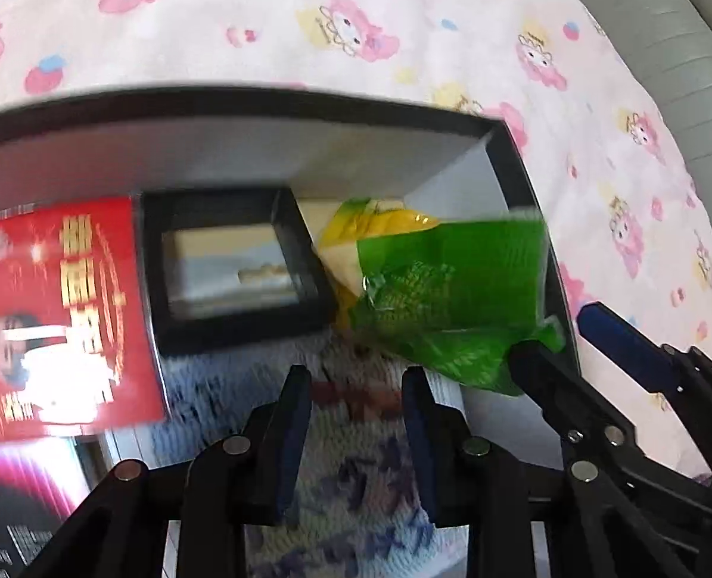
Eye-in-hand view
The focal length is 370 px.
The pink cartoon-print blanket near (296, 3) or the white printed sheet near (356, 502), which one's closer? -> white printed sheet
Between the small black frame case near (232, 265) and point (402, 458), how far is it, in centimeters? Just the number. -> 11.8
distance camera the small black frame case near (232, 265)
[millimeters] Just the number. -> 149
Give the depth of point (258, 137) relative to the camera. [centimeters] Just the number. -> 11.7
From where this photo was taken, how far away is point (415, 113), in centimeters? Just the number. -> 12.5
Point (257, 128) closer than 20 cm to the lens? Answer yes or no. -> yes
